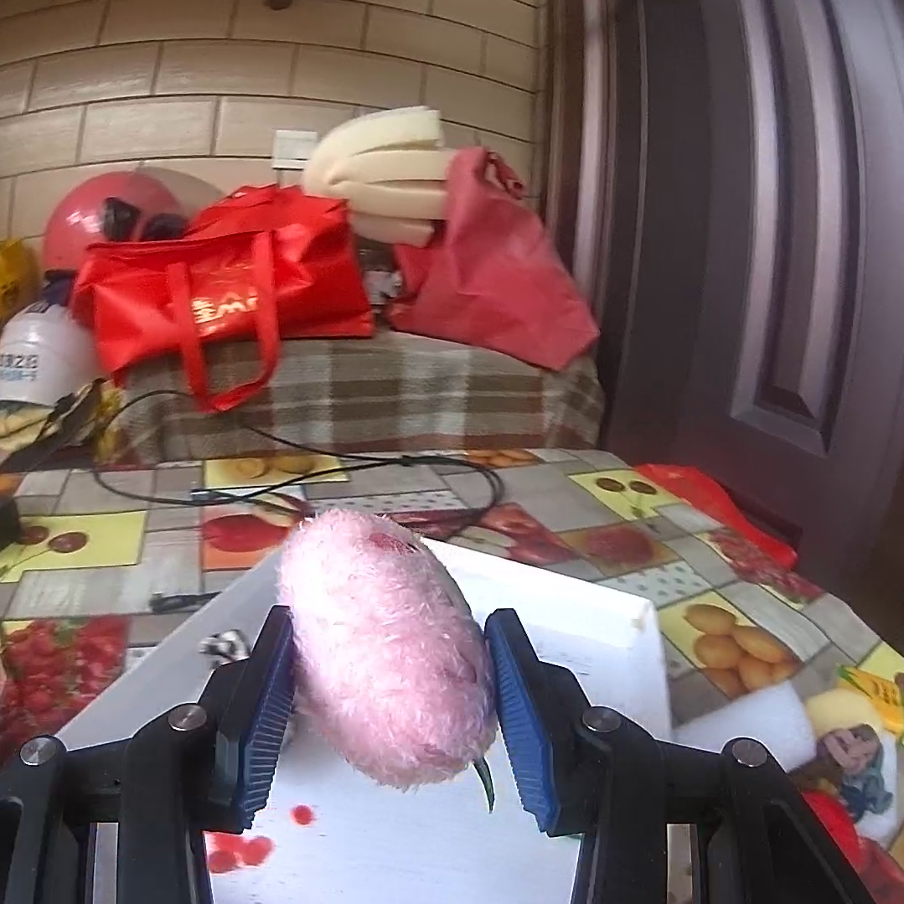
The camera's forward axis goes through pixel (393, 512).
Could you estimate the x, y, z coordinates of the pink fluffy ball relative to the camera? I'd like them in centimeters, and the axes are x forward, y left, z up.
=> (10.0, -0.1, -2.9)
